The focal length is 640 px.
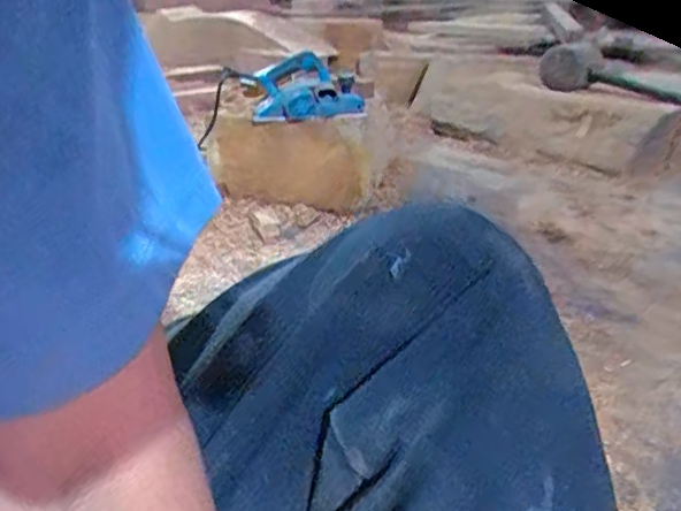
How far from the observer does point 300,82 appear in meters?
1.430

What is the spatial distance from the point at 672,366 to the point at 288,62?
993 mm

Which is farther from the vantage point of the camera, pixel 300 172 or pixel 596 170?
pixel 596 170

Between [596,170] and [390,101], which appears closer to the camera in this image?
[596,170]

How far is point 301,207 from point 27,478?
1285 millimetres

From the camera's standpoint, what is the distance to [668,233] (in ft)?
4.849

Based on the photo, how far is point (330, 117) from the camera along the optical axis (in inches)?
54.09

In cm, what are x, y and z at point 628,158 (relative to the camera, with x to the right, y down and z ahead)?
(63.8, -21.5, 142.3)

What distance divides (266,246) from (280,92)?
35.1 cm

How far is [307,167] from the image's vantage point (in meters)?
1.372

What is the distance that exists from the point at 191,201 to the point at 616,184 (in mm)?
1485

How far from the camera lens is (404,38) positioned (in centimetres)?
251.0

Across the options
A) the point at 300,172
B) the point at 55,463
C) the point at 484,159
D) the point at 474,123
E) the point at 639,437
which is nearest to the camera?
the point at 55,463

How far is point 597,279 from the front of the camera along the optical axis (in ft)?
4.431

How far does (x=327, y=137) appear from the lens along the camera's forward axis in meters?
1.365

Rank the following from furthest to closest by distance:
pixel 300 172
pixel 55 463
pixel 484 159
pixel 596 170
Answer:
pixel 484 159 → pixel 596 170 → pixel 300 172 → pixel 55 463

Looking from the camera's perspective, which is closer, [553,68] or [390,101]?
[553,68]

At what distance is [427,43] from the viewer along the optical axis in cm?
244.0

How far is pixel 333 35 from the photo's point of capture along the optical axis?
7.872 feet

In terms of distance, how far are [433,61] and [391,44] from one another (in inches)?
13.51

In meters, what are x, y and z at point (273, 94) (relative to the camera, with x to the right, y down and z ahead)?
(-0.149, -0.354, 1.421)

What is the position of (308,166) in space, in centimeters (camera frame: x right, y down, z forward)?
(-6.7, -19.0, 137.1)

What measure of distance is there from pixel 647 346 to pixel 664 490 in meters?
0.343
